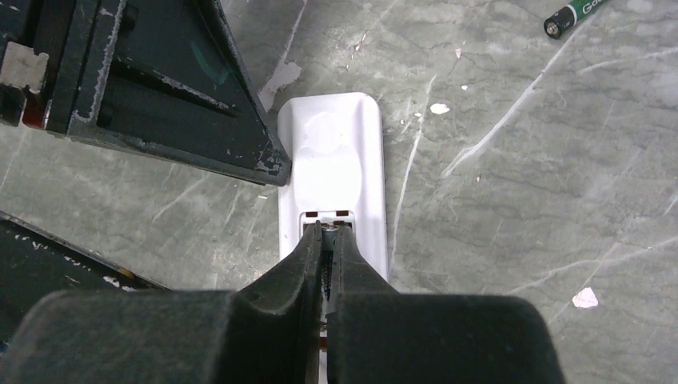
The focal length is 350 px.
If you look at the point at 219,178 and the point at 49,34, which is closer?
the point at 49,34

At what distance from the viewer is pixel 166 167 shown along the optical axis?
0.189 metres

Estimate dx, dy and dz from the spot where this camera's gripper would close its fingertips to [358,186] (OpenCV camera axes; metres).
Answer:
(0.012, -0.020, 0.009)

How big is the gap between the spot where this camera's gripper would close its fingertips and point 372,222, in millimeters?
22

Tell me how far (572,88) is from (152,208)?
8.63 inches

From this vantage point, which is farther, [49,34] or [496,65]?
[496,65]

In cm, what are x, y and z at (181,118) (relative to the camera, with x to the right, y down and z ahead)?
(-5.6, -2.5, 11.8)

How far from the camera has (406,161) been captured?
0.167 m

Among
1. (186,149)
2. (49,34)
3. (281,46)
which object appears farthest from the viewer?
(281,46)

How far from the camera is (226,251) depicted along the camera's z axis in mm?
180

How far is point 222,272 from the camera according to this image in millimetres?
179

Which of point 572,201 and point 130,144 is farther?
point 572,201

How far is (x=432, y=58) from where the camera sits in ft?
0.553

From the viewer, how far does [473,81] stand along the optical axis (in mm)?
165

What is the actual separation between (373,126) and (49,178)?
7.57 inches

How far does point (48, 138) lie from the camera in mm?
203

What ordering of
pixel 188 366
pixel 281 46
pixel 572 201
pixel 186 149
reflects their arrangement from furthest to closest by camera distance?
pixel 281 46
pixel 572 201
pixel 186 149
pixel 188 366

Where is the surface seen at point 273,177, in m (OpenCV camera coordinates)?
(-0.031, -0.006, 0.151)

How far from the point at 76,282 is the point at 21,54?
0.160 meters

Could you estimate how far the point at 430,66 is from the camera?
0.169 meters

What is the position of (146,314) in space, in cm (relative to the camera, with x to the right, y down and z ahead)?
(-1.9, 1.2, 3.2)

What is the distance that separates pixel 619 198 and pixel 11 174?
0.325m

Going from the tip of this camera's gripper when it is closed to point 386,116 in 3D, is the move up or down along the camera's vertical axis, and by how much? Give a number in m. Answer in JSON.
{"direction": "up", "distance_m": 0.055}

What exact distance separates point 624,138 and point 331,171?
0.131 meters

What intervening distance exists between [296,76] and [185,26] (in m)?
0.070

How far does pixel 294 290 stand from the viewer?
0.260 ft

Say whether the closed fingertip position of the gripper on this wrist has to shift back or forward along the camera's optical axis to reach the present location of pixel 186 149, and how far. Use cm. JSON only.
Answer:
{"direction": "back", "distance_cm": 3.0}
